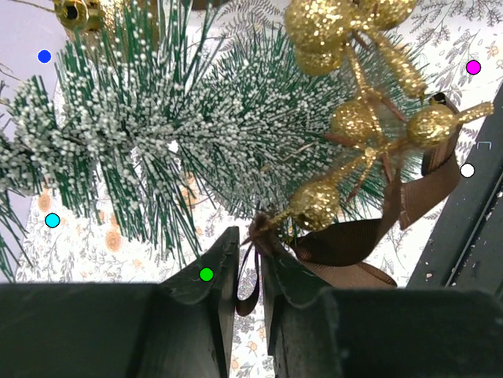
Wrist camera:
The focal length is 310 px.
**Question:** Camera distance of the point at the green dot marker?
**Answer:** 8.5 cm

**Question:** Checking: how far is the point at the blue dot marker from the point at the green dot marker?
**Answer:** 67.2 cm

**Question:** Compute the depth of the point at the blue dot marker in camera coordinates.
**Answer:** 56.8 cm

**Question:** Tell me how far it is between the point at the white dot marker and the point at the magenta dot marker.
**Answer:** 11.6 cm

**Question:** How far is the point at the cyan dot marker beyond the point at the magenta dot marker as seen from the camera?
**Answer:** 28.4 cm

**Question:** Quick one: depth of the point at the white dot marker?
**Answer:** 34.9 cm

